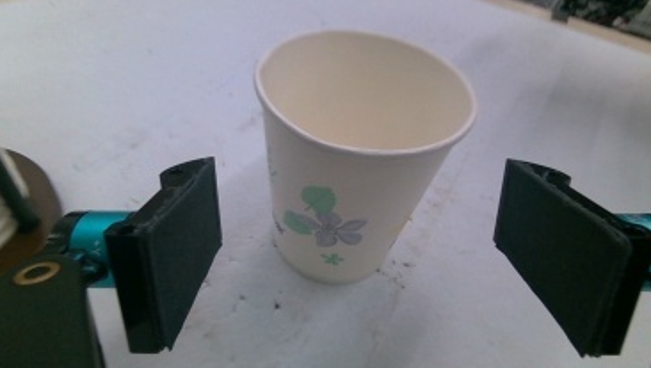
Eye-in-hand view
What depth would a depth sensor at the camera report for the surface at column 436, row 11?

0.408 metres.

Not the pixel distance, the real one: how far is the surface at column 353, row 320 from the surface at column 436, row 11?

0.366 metres.

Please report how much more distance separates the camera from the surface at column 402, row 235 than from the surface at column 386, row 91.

0.036 metres.

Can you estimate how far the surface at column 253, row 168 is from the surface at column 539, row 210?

0.148 metres.

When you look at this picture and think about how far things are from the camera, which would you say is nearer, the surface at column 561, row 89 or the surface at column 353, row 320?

The surface at column 353, row 320.

